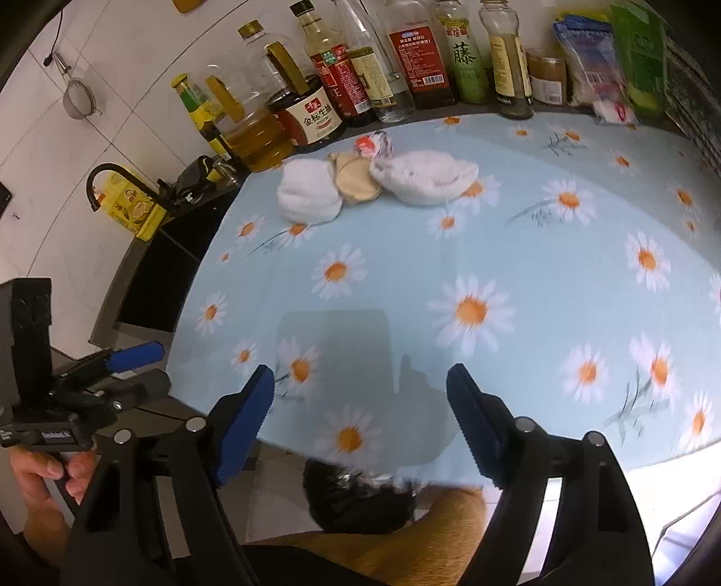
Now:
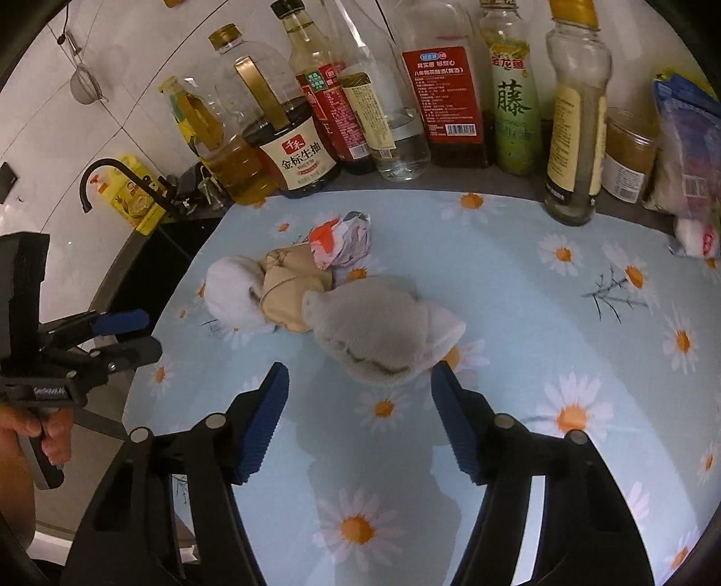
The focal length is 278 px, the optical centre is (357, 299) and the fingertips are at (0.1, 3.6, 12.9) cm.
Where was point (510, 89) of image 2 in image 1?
[461, 48]
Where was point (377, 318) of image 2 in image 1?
[432, 158]
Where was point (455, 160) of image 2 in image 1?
[432, 103]
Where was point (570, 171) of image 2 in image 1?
[509, 84]
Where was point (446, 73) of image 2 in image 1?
[419, 44]
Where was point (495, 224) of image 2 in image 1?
[472, 128]
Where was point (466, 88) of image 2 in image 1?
[433, 51]
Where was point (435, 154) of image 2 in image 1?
[417, 102]
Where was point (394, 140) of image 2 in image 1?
[391, 91]
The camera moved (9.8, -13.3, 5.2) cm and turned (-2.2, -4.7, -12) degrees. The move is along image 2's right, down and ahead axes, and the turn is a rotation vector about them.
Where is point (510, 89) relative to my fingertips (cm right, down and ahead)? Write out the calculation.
In image 1: (461, 48)
Lens distortion: too large to triangulate
Depth ~ 16.1 cm
Right of the camera ~ 13.4 cm
Down from the camera ~ -18.2 cm
From the fingertips = (right, down, depth) - fingertips = (13.4, -18.2, 16.1) - (0.1, 3.6, 12.9) = (13.3, -21.8, 3.2) cm
Would closing now pinch that exact spot? no
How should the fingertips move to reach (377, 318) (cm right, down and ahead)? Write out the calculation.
In image 1: (432, 158)
Lens distortion: too large to triangulate
Depth ~ 16.5 cm
Right of the camera = (x - centre x) * depth / focal length = (377 - 357) * 16.5 / 278 = 1.2 cm
Down from the camera = (y - centre y) * depth / focal length = (318 - 299) * 16.5 / 278 = 1.1 cm
From the fingertips = (right, down, depth) - fingertips = (1.2, 1.1, 16.5) - (0.1, 3.6, 12.9) = (1.1, -2.5, 3.6) cm
Would closing now pinch that exact spot? no
